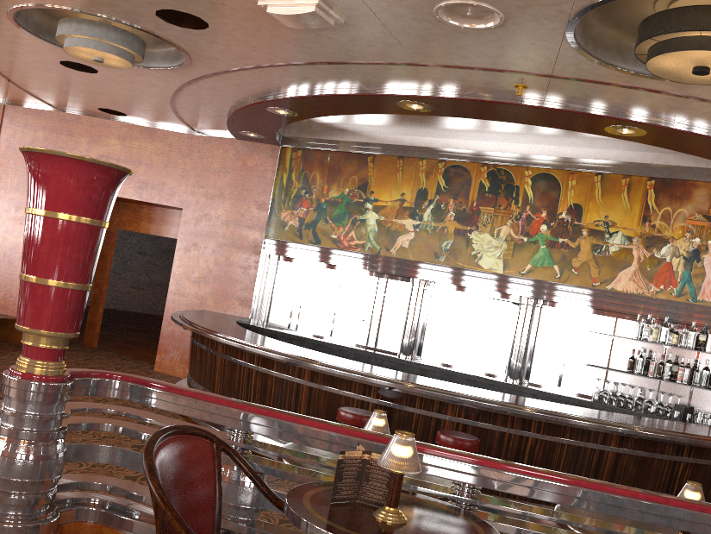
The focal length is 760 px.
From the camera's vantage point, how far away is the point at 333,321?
10.5 m

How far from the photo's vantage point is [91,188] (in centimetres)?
256

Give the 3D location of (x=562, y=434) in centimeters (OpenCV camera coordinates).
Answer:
(173, 140, 642)

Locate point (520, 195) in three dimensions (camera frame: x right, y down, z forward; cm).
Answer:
(198, -86, 933)

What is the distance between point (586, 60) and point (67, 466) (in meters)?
4.87

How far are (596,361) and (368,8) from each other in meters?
5.43

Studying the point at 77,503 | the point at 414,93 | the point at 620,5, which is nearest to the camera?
the point at 77,503

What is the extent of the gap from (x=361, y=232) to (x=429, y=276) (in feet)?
3.82

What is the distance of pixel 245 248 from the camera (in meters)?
10.9

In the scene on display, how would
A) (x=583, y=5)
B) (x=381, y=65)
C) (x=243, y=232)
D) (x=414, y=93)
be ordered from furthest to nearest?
(x=243, y=232), (x=414, y=93), (x=381, y=65), (x=583, y=5)

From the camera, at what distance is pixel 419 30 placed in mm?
5427

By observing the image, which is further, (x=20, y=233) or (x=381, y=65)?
(x=20, y=233)

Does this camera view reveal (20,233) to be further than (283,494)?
Yes

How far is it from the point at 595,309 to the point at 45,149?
7.58 metres

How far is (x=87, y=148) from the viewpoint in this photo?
1135 centimetres

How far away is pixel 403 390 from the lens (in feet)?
21.7

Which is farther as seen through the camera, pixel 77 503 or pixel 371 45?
pixel 371 45

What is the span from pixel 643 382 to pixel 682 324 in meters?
0.77

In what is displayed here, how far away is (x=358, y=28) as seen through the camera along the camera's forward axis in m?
5.60

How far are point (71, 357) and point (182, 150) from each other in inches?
136

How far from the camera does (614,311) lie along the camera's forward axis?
8833 mm

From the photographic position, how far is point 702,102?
593cm

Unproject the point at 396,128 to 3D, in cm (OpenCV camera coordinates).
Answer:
(52, -174, 967)
